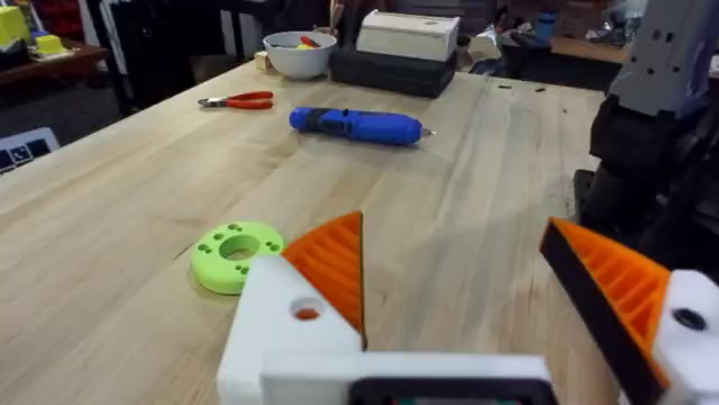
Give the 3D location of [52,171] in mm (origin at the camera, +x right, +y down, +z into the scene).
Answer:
(-404, -47, 543)

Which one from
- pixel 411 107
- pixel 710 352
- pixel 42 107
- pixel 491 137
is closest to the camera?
pixel 710 352

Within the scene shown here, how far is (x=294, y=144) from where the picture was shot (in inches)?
24.35

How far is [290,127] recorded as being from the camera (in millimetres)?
671

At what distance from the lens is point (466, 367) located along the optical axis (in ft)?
0.34

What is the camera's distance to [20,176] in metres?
0.53

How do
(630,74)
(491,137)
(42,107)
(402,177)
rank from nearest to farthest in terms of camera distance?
(630,74), (402,177), (491,137), (42,107)

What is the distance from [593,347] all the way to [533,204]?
205mm

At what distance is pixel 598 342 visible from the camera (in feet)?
0.59

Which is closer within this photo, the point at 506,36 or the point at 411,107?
the point at 411,107

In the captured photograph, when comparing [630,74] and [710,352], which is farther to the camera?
[630,74]

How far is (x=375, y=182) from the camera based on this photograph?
536mm

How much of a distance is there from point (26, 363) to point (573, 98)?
0.91 meters

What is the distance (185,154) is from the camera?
23.19 inches

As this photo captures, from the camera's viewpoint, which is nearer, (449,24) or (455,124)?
(455,124)

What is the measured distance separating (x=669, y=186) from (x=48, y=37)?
1.72 metres

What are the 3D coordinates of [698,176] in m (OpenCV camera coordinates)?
(0.317, -0.028, 0.379)

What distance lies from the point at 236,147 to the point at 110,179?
16.9 cm

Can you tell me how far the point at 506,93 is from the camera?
0.82 meters

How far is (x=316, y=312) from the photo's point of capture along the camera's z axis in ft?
0.44

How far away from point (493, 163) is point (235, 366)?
21.14 inches

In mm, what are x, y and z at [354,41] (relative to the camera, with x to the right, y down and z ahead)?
(-4, -357, 884)

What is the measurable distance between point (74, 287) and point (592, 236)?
41.8 centimetres
